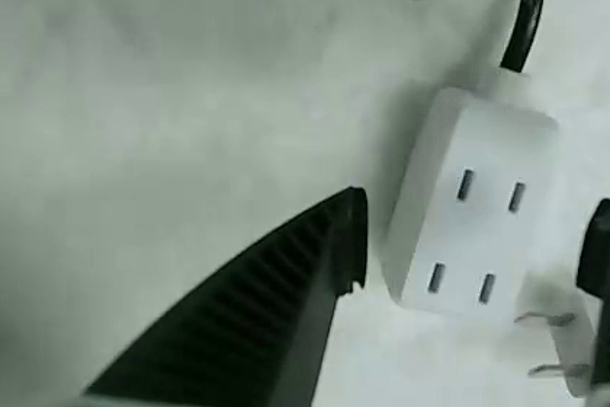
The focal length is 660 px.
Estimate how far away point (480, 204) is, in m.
0.16
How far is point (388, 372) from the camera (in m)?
0.20
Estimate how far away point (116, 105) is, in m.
0.17
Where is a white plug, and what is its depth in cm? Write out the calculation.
Location: (468, 214)
Edges: (440, 311), (507, 72)
Size in the image = √((507 - 440)² + (311 - 72)²) = 248 px
Actual size ≈ 6.5 cm
Distance = focal length × actual size / size in the image = 660 × 6.5 / 248 = 17.3 cm
